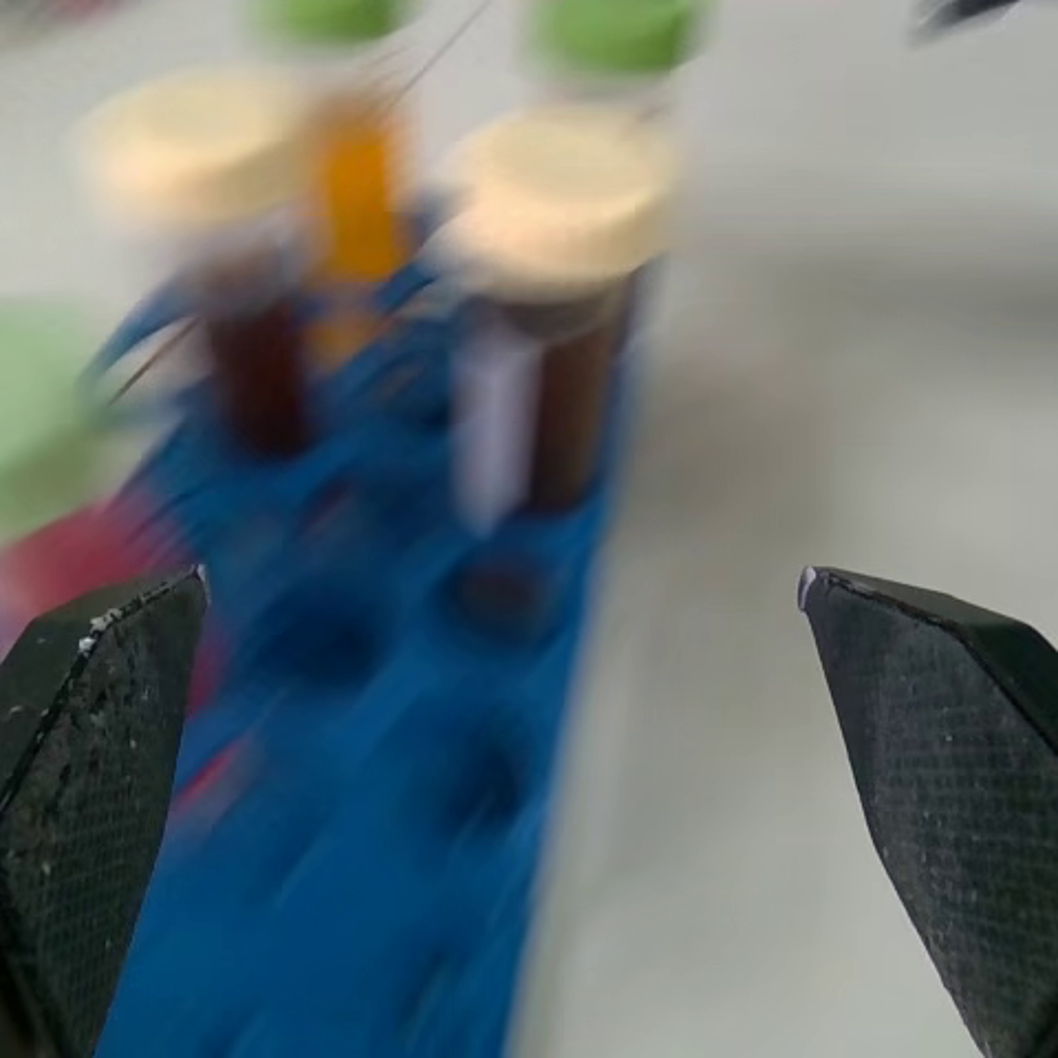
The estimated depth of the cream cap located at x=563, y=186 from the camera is 0.15 m.
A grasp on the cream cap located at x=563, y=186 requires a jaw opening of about 0.04 m.
